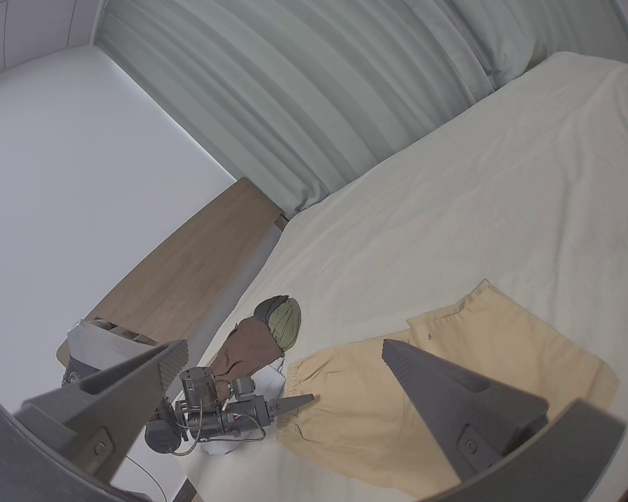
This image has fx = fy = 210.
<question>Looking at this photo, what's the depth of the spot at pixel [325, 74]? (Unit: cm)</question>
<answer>About 87.7 cm.</answer>
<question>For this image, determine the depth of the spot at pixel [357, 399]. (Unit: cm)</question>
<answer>About 29.1 cm.</answer>
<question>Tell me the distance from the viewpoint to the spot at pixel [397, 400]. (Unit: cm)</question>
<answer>About 26.2 cm.</answer>
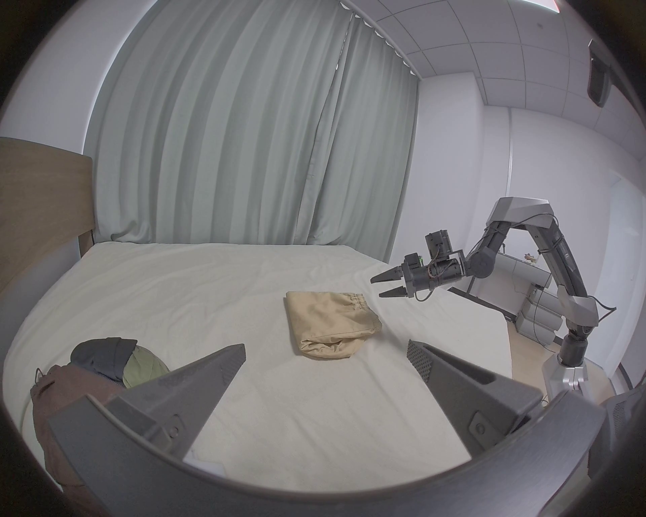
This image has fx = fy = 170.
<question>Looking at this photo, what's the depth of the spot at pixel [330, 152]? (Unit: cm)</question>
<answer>About 130.6 cm.</answer>
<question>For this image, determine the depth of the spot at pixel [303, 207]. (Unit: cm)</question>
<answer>About 132.6 cm.</answer>
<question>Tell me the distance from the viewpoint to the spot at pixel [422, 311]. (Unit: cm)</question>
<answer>About 65.2 cm.</answer>
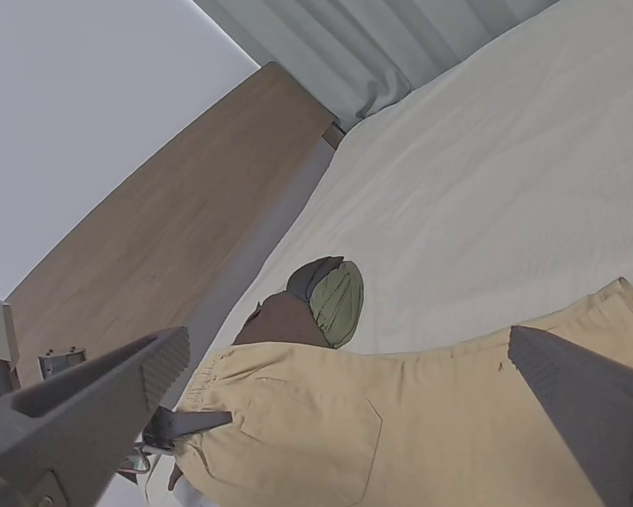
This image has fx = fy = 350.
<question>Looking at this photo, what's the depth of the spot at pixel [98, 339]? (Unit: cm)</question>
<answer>About 87.0 cm.</answer>
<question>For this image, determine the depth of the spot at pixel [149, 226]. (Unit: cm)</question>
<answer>About 100.2 cm.</answer>
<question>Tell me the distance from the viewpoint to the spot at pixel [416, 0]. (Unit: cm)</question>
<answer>About 92.8 cm.</answer>
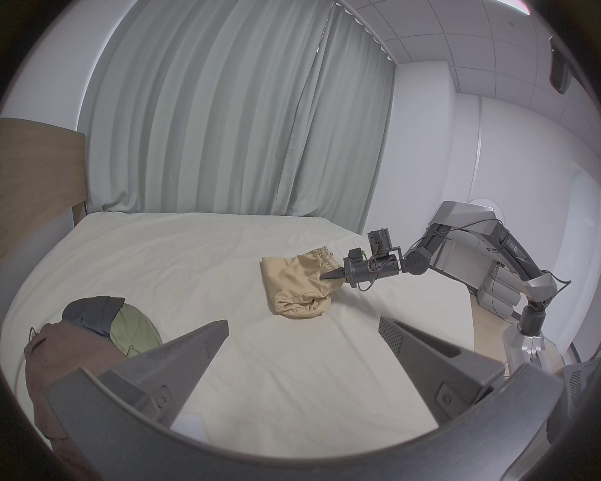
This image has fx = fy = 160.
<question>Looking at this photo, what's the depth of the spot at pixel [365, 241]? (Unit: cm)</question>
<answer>About 121.6 cm.</answer>
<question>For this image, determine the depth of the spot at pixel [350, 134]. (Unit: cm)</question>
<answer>About 147.2 cm.</answer>
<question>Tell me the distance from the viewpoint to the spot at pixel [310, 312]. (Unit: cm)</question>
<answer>About 37.3 cm.</answer>
